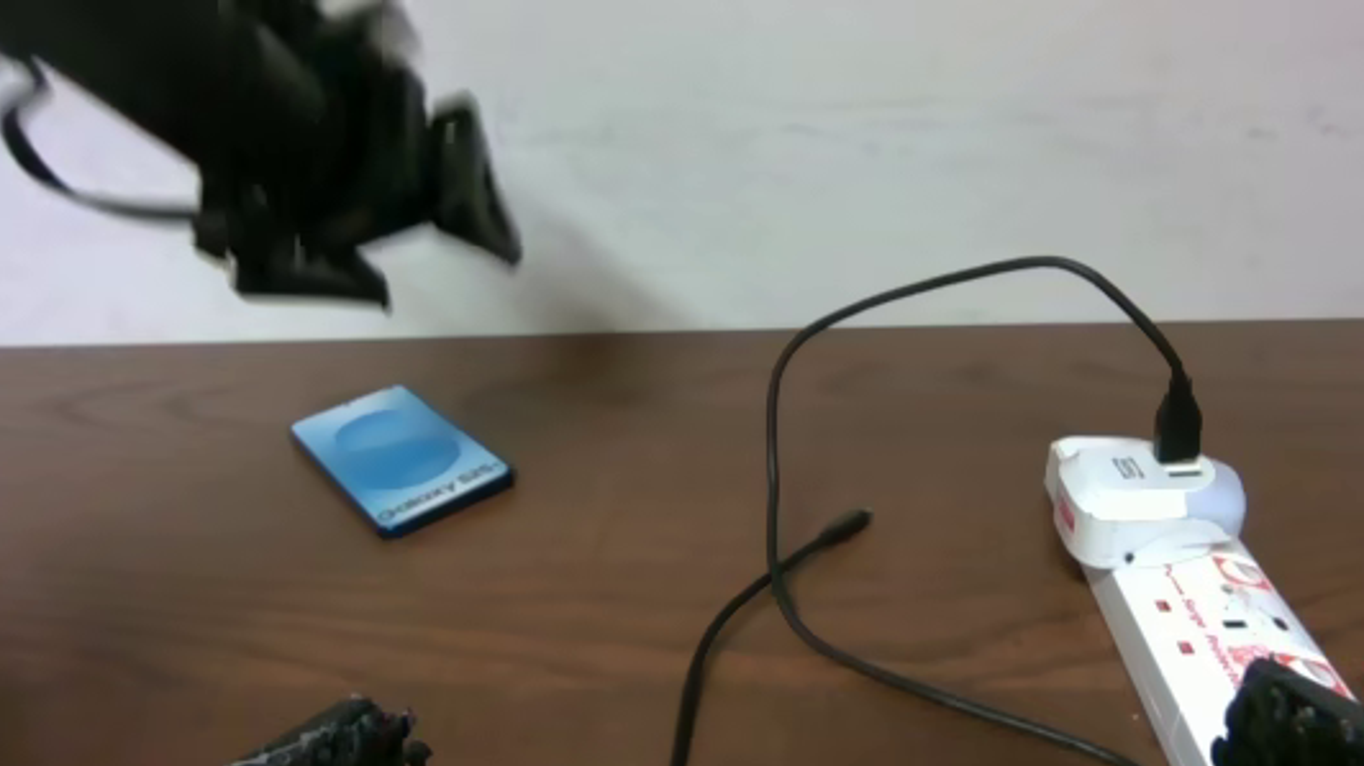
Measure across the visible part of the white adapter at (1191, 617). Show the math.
True span ≈ 6.4 cm
Edge pixels: (1121, 651), (1267, 581)
Span in the image = √((1267 − 1121)² + (651 − 581)²) = 162 px
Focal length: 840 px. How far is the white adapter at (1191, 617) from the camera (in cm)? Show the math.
Distance from the camera = focal length × true span / span in the image = 840 × 6.4 / 162 = 33.2 cm
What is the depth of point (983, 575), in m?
0.370
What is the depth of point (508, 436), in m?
0.494
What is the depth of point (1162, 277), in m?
0.584
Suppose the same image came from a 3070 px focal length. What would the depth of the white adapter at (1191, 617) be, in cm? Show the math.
Distance from the camera = focal length × true span / span in the image = 3070 × 6.4 / 162 = 121.3 cm
